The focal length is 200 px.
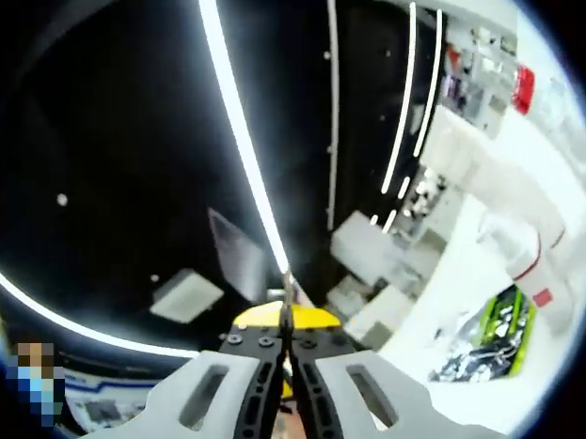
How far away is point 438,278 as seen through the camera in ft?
1.563

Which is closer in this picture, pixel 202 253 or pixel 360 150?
pixel 202 253

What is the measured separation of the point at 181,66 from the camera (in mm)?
1176

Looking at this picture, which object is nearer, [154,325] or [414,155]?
[154,325]

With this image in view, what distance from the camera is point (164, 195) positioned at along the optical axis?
5.993 ft

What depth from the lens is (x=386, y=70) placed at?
8.763ft

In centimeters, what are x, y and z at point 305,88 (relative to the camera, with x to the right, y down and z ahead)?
(16.4, -167.3, 216.2)

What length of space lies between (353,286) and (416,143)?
4.535m

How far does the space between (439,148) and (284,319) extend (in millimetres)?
167

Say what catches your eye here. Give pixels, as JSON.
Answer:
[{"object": "green sachet", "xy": [498, 331]}]

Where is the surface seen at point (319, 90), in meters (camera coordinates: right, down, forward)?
(0.366, -1.748, 2.292)

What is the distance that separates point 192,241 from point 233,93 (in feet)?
6.124

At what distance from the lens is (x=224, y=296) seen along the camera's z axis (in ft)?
10.927

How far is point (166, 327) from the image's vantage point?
2.706 m

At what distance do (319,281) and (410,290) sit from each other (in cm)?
337.5

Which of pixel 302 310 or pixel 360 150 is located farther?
pixel 360 150

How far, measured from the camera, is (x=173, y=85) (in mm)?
1256

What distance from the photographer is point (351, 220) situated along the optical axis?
4.769 m
